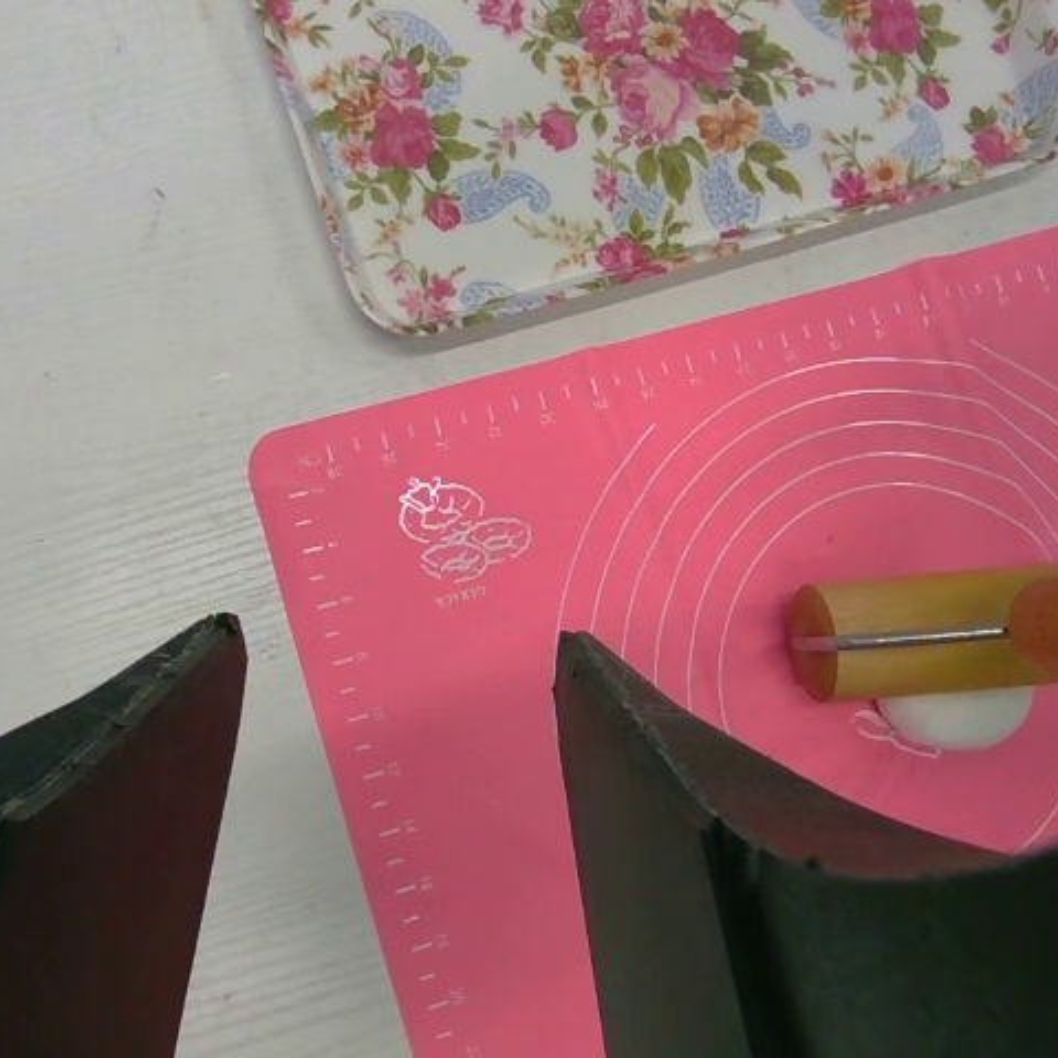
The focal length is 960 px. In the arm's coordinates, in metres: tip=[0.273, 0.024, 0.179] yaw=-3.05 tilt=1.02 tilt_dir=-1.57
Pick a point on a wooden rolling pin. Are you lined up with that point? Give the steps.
Wooden rolling pin: at (1026, 627)
Going straight down, the gripper lands at: (342, 654)
Gap right in the image ≈ 0.199 m
Gap up in the image ≈ 0.008 m
Image right, in the arm's axes = (cos(yaw), sin(yaw)) = (cos(-3.05), sin(-3.05)) = (-0.996, -0.091)
Image up, in the arm's axes = (-sin(yaw), cos(yaw)) = (0.091, -0.996)
Move = gap right × image right + gap up × image up = 0.199 × (-0.996, -0.091) + 0.008 × (0.091, -0.996) = (-0.197, -0.026) m
New position = tip + move = (0.273, 0.024) + (-0.197, -0.026) = (0.076, -0.002) m
Distance to move = √((-0.197)² + (-0.026)²) = 0.199 m
Lined up (within 0.02 m)? 0.199 ≥ 0.02, so no
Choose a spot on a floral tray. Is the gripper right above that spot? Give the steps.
Floral tray: at (565, 144)
Going straight down, the gripper lands at: (342, 654)
Gap right in the image ≈ 0.077 m
Gap up in the image ≈ 0.186 m
Image right, in the arm's axes = (cos(yaw), sin(yaw)) = (cos(-3.05), sin(-3.05)) = (-0.996, -0.091)
Image up, in the arm's axes = (-sin(yaw), cos(yaw)) = (0.091, -0.996)
Move = gap right × image right + gap up × image up = 0.077 × (-0.996, -0.091) + 0.186 × (0.091, -0.996) = (-0.060, -0.192) m
New position = tip + move = (0.273, 0.024) + (-0.060, -0.192) = (0.213, -0.168) m
Distance to move = √((-0.060)² + (-0.192)²) = 0.201 m
Lined up (within 0.02 m)? 0.201 ≥ 0.02, so no
